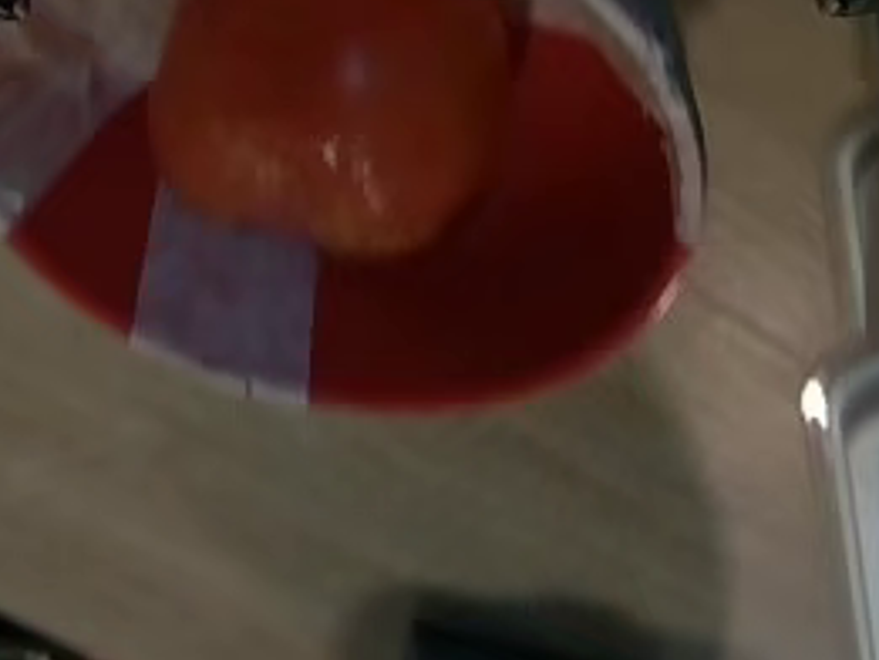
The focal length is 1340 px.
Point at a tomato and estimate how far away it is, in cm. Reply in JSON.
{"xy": [328, 89], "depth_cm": 23.7}
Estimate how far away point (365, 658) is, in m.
0.523
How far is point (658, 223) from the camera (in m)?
0.216
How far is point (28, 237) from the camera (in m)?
0.257
